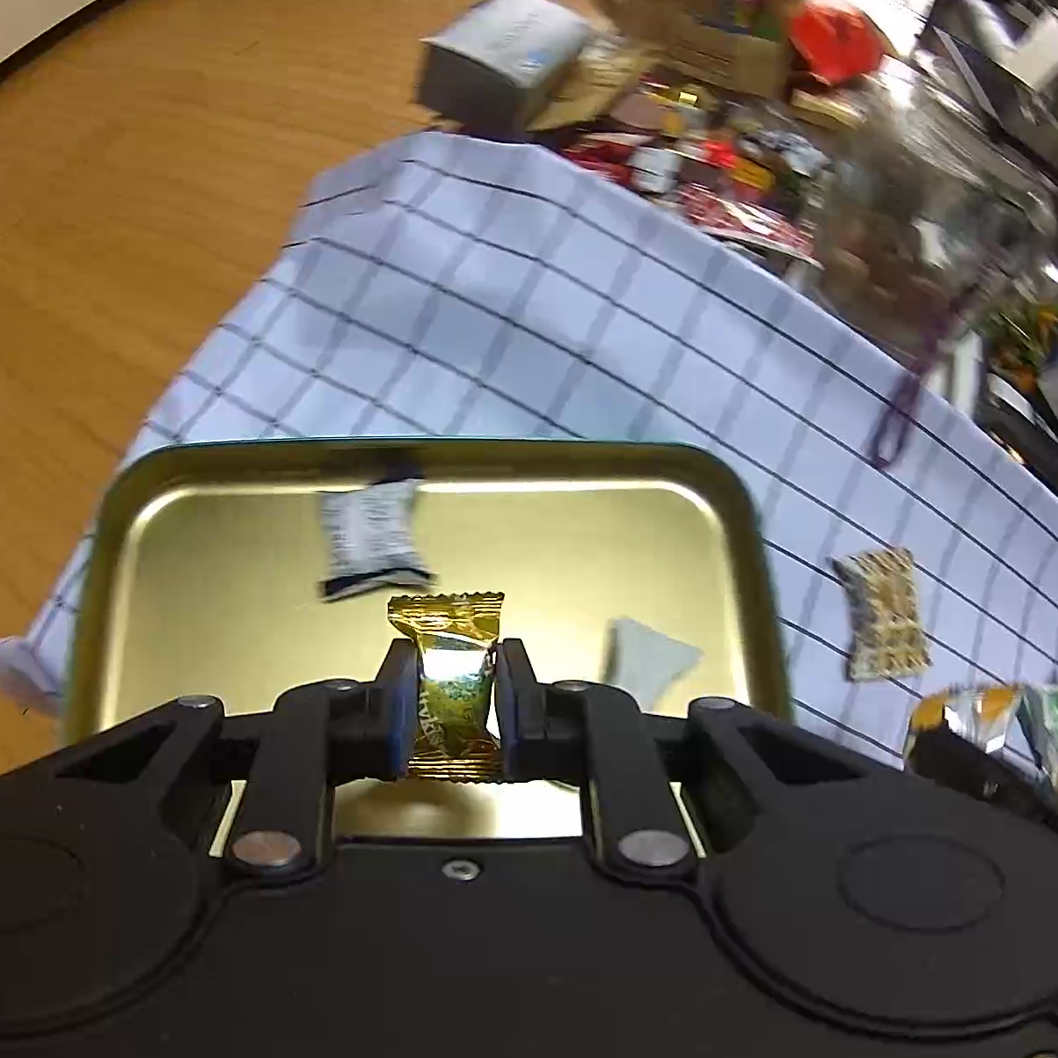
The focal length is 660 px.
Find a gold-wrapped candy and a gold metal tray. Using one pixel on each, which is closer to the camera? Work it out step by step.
Gold-wrapped candy: pixel (452, 684), depth: about 14.3 cm
Gold metal tray: pixel (192, 598), depth: about 28.7 cm
Comparison: 14.3 < 28.7
Closer to the camera: gold-wrapped candy
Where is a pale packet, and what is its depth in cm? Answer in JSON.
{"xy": [646, 663], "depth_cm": 26.9}
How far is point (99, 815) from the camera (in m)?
0.059
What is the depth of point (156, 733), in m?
0.083
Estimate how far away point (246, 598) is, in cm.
28.9
